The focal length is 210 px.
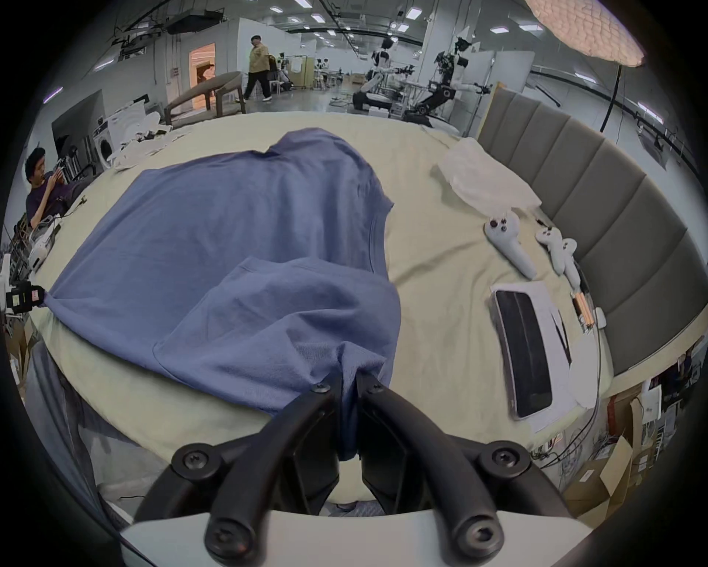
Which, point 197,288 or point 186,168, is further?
point 186,168

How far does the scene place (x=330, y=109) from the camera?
2.909 meters

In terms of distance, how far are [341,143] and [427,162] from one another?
225mm

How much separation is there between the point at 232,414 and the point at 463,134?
3915 mm

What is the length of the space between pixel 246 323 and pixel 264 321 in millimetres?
17

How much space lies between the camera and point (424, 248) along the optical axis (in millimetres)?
273

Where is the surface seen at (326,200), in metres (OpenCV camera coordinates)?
(-0.044, -0.130, 0.307)

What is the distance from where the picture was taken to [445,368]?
0.182 meters

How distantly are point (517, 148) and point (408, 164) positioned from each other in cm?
54.6

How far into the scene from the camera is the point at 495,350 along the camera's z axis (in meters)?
0.199

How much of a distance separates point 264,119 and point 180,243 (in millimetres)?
731

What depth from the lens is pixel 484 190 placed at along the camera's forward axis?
345 millimetres

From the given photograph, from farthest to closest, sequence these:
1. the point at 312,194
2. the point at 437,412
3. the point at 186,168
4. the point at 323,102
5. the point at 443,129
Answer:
the point at 323,102, the point at 443,129, the point at 186,168, the point at 312,194, the point at 437,412

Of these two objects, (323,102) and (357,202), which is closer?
(357,202)

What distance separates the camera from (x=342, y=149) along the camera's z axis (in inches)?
16.23

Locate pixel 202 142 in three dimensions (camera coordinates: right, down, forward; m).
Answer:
(-0.502, -0.467, 0.463)

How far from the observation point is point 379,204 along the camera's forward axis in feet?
1.018

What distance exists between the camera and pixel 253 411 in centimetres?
13.7

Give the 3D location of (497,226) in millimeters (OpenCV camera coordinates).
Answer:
(251, -101, 304)

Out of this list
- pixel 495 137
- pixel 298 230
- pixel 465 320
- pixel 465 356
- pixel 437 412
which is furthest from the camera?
pixel 495 137

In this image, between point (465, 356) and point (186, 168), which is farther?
point (186, 168)

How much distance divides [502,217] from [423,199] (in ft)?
0.493

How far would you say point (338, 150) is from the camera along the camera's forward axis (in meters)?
0.415
